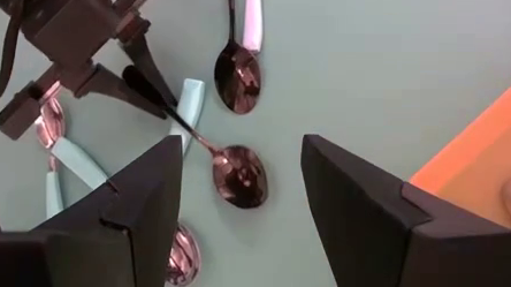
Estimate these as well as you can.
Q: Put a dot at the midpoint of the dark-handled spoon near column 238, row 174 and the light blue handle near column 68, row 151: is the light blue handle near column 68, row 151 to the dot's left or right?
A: left
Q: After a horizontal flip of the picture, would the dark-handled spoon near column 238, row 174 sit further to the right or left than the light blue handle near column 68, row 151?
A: left
